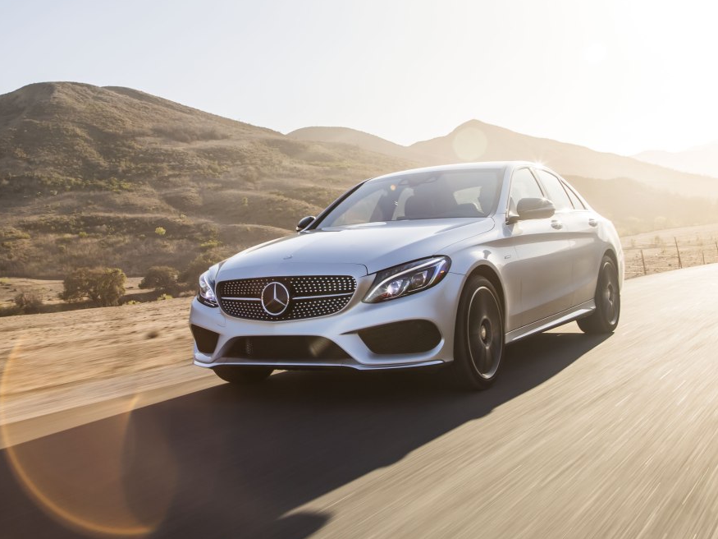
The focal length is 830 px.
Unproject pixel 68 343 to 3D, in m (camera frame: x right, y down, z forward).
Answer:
(-3.42, 0.87, 9.82)

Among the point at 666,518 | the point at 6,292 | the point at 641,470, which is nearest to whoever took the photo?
the point at 666,518

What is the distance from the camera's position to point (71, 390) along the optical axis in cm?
682

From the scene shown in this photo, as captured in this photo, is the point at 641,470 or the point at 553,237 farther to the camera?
the point at 553,237

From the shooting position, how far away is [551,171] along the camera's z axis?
315 inches

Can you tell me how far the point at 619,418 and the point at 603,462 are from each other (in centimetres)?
88

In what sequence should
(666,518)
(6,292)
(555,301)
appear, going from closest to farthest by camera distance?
(666,518)
(555,301)
(6,292)

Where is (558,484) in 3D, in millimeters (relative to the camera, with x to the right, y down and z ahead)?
(856, 921, 3544)

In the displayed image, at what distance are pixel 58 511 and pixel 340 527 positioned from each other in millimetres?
1237

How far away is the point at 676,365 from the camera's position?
20.1 feet

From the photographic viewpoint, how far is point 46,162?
264 feet

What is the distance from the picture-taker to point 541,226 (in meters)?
6.74

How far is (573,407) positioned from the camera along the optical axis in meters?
4.98

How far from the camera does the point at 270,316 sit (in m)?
5.27

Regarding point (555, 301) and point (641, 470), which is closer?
point (641, 470)

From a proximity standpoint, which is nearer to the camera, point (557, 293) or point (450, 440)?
point (450, 440)

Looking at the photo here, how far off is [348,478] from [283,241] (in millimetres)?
2891

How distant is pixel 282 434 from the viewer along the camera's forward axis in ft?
15.3

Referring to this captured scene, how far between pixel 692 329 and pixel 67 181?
241 feet

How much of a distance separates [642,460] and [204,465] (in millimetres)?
2099

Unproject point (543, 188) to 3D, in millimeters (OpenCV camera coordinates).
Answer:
(1666, -729, 7414)

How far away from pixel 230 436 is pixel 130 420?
37.7 inches

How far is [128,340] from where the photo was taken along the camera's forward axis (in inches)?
398
